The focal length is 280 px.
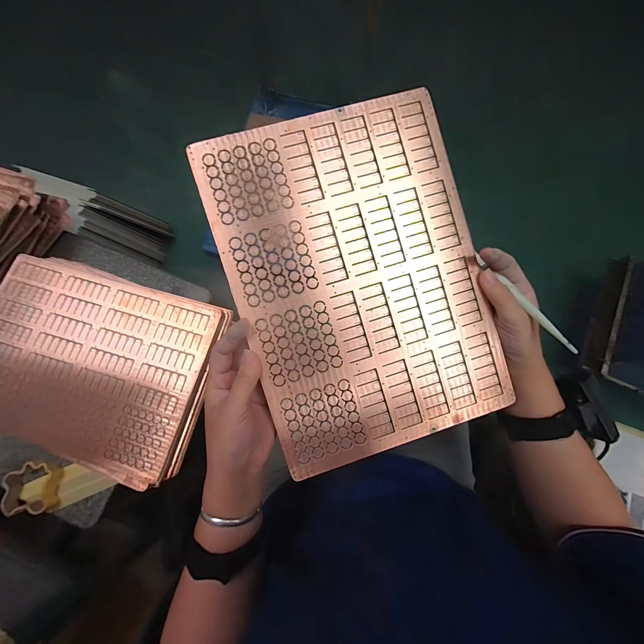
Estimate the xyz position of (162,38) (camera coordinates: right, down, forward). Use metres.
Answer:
(-0.697, -1.241, 1.217)

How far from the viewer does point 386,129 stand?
0.896 feet

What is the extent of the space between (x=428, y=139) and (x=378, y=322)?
0.19 m

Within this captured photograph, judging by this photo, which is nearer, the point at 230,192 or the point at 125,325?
the point at 230,192

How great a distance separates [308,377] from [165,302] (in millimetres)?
275

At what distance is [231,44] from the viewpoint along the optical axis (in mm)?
1372

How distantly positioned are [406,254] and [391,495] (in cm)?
31.3

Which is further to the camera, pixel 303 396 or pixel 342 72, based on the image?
pixel 342 72

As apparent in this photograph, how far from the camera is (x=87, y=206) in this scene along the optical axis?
75.7 centimetres

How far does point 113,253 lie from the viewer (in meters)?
0.52

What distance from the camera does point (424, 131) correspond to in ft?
0.91

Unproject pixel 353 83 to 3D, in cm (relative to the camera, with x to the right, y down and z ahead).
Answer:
(10.5, -78.9, 92.0)

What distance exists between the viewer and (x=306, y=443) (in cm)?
27.2

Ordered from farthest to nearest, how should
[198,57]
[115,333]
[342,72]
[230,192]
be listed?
[198,57] → [342,72] → [115,333] → [230,192]

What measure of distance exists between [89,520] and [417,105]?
69.8cm

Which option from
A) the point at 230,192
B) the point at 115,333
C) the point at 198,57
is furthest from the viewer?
the point at 198,57

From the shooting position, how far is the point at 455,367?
284mm

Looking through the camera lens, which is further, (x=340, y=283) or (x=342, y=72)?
(x=342, y=72)

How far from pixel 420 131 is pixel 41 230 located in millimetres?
627

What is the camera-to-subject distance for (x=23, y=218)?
45.7cm

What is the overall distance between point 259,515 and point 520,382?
0.30m

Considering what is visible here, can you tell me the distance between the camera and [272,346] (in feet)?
0.88

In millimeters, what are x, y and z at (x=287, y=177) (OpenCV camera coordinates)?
(-33, -138, 264)
